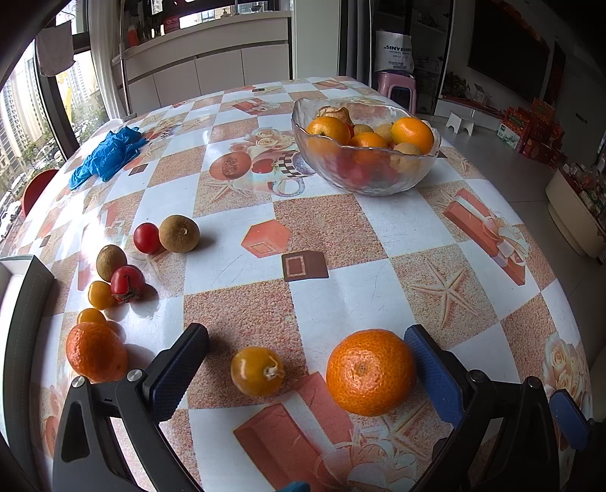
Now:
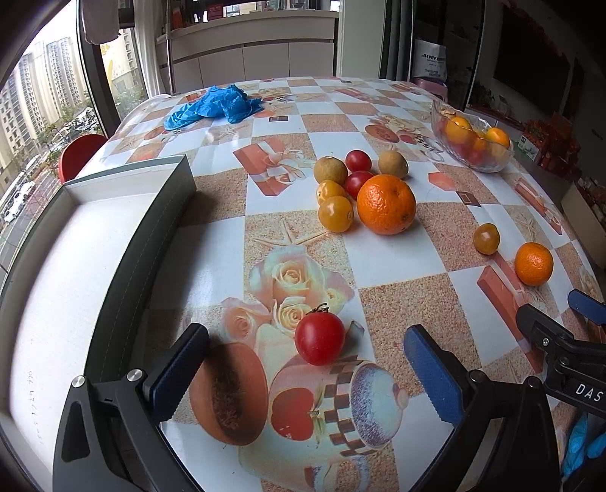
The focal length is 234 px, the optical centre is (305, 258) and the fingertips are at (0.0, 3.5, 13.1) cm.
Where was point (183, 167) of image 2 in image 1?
[34, 266]
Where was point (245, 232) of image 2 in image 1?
[61, 330]
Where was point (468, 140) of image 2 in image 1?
[340, 156]
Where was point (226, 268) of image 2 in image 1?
[53, 360]
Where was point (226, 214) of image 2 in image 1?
[58, 309]
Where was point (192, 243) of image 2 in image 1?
[45, 334]
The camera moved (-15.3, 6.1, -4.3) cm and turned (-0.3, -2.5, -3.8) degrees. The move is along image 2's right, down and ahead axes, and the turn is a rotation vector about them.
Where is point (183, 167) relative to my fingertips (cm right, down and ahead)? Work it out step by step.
Same point in image 1: (34, 266)
Lens distortion: too large to triangulate
Depth ~ 14.9 cm
Right of the camera ~ -9.2 cm
Down from the camera ~ -6.9 cm
Offset = (right, down, depth) - fingertips = (-9.2, -6.9, 14.9) - (0.0, 3.5, 13.1) = (-9.2, -10.4, 1.8) cm
Between the fingers? no
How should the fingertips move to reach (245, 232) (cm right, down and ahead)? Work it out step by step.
Same point in image 1: (61, 330)
Lens distortion: too large to triangulate
Depth ~ 15.2 cm
Right of the camera ~ -4.0 cm
Down from the camera ~ -1.8 cm
Offset = (right, down, depth) - fingertips = (-4.0, -1.8, 15.2) - (0.0, 3.5, 13.1) = (-4.0, -5.3, 2.1) cm
Between the fingers? no
